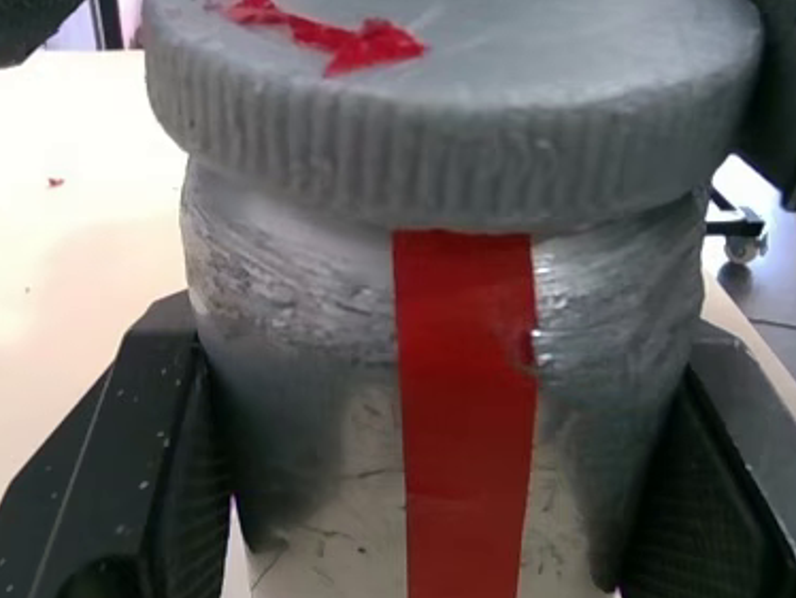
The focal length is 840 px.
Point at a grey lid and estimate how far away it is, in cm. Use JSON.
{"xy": [633, 71], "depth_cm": 5.6}
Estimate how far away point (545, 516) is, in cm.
6.8
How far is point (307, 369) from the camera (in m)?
0.06
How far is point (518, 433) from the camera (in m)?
0.06
